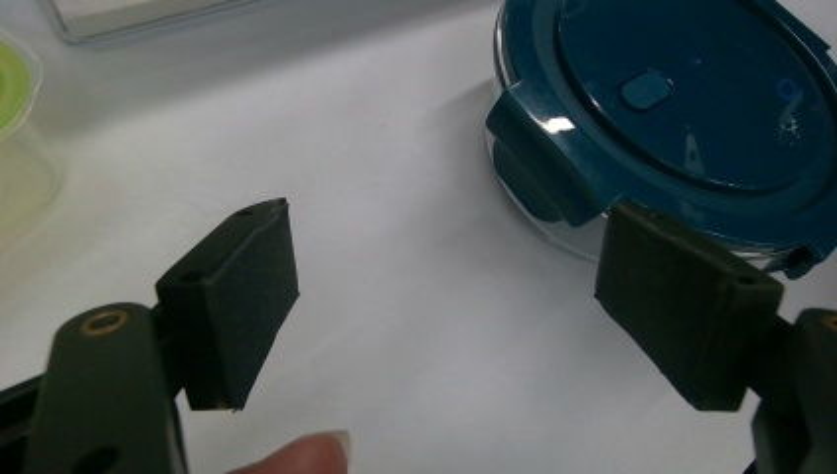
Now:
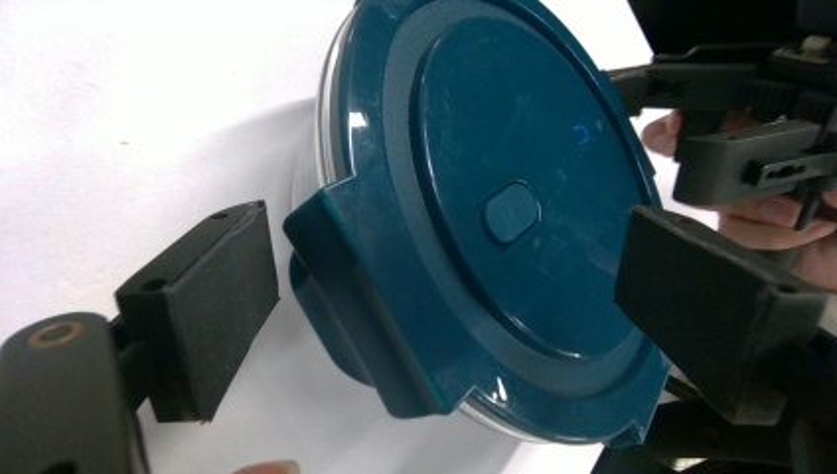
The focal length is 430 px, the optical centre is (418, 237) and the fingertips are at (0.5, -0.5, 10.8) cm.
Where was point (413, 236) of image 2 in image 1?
[569, 110]
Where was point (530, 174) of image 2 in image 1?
[660, 65]
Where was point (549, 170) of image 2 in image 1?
[681, 59]
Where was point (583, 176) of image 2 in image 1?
[719, 58]
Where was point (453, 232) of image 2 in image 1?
[601, 108]
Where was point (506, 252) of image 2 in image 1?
[644, 116]
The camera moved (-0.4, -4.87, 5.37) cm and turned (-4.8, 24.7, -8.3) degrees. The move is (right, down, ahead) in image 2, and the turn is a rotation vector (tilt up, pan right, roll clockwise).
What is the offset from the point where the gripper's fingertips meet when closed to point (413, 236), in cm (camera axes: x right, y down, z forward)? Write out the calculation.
In image 1: (569, 110)
Lens distortion: small
Corrected for the turn = (569, 110) rotated by (4.8, -24.7, 8.3) degrees = (398, 88)
Shift in y = 88 − 236 = -148 px
Pixels from centre = 88 − 237 = -149 px
Depth = (focal length × move down − pixels from centre × move ahead) ÷ shift = (430 × (-4.87) − (-149) × 5.37) ÷ (-148) = (-2094.1 − (-800.13)) ÷ (-148) = -1293.97 ÷ (-148) = 8.7 cm
Right of the camera = (x − centre x) × depth ÷ focal length = (413 − 418) × 8.7 ÷ 430 = -0.1 cm
Down from the camera = (y − centre y) × depth ÷ focal length = (236 − 237) × 8.7 ÷ 430 = 0.0 cm
From the fingertips = (right, down, depth) − fingertips = (-0.1, 0.0, 8.7) − (0.5, -0.5, 10.8) = (-0.6, 0.5, -2.1) cm
Between the fingers? yes
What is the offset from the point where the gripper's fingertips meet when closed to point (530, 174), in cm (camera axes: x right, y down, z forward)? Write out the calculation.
In image 1: (660, 65)
Lens distortion: small
Corrected for the turn = (660, 65) rotated by (4.8, -24.7, 8.3) degrees = (479, 69)
Shift in y = 69 − 174 = -105 px
Pixels from centre = 69 − 237 = -168 px
Depth = (focal length × move down − pixels from centre × move ahead) ÷ shift = (430 × (-4.87) − (-168) × 5.37) ÷ (-105) = (-2094.1 − (-902.16)) ÷ (-105) = -1191.94 ÷ (-105) = 11.4 cm
Right of the camera = (x − centre x) × depth ÷ focal length = (530 − 418) × 11.4 ÷ 430 = 3.0 cm
Down from the camera = (y − centre y) × depth ÷ focal length = (174 − 237) × 11.4 ÷ 430 = -1.7 cm
From the fingertips = (right, down, depth) − fingertips = (3.0, -1.7, 11.4) − (0.5, -0.5, 10.8) = (2.5, -1.2, 0.6) cm
Between the fingers? maybe
